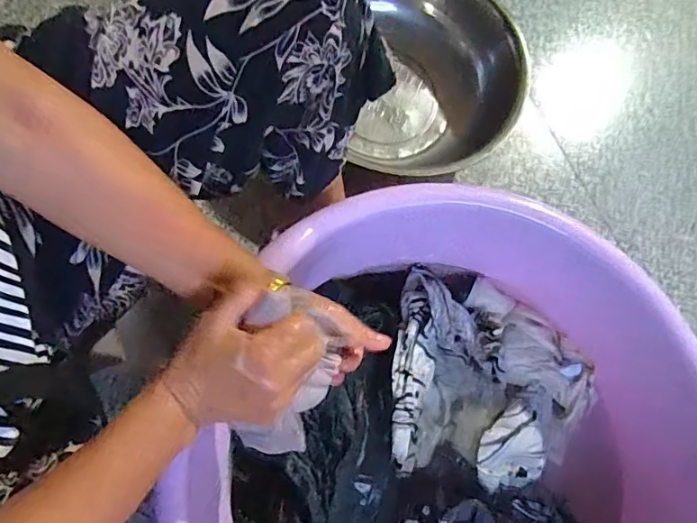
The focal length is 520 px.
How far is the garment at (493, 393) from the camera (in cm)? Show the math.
Endpoints: (489, 280), (490, 492)
True span ≈ 26.5 cm
Span in pixels = √((490 − 489)² + (492 − 280)²) = 212 px
Depth = focal length × true span ÷ span in pixels = 520 × 26.5 ÷ 212 = 65.0 cm
